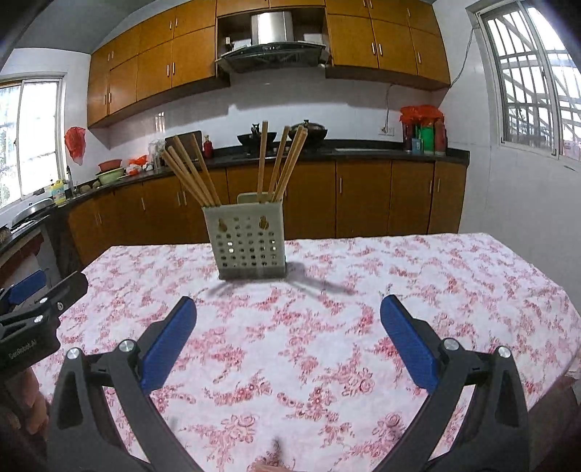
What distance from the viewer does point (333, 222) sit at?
162.9 centimetres

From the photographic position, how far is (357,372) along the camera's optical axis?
214 millimetres

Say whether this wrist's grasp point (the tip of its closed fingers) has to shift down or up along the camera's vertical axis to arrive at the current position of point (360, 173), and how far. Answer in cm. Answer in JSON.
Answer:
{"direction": "up", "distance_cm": 48.5}

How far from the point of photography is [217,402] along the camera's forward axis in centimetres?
18.4

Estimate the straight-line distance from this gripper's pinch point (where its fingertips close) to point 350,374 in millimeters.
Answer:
162

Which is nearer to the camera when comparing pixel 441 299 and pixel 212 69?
pixel 441 299

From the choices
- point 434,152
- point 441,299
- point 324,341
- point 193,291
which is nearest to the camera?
point 324,341

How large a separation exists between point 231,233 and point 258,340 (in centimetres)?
18.2

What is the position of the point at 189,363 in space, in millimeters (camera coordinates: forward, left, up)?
(230, 126, -161)

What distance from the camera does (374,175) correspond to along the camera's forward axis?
147.4 cm

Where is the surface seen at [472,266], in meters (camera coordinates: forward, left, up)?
(0.374, -0.416, -0.066)

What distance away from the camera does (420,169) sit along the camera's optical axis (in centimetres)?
142.4

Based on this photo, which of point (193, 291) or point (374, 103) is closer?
point (193, 291)

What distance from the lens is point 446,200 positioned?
1503 millimetres

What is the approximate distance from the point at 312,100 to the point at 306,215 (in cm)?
110.8

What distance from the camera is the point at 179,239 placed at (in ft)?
5.636

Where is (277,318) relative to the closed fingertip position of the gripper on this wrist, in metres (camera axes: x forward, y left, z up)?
(0.181, 0.017, -0.083)

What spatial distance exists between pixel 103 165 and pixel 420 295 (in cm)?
274.8

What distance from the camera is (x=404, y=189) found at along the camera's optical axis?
58.92 inches

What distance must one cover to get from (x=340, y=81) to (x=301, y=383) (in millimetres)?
2232

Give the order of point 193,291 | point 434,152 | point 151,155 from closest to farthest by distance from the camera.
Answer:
point 193,291
point 434,152
point 151,155

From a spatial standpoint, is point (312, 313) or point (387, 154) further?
point (387, 154)

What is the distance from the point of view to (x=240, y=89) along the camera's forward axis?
5.684 feet

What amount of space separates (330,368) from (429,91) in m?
2.575

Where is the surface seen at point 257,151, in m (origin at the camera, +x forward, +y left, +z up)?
(1.658, 0.246, 0.670)

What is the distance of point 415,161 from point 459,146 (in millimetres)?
606

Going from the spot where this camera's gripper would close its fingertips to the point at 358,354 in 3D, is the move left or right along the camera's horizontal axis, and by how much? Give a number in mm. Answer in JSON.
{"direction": "right", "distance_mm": 85}
